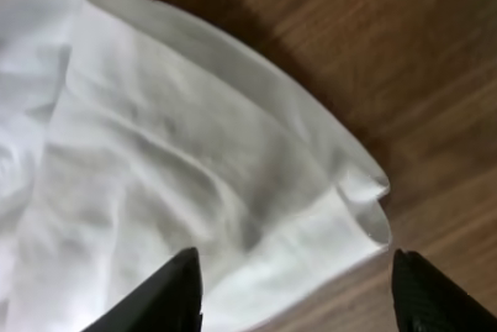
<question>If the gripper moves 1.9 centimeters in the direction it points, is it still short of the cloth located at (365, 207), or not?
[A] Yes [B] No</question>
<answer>[A] Yes</answer>
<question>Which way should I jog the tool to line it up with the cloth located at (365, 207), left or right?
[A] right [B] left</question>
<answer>[A] right</answer>
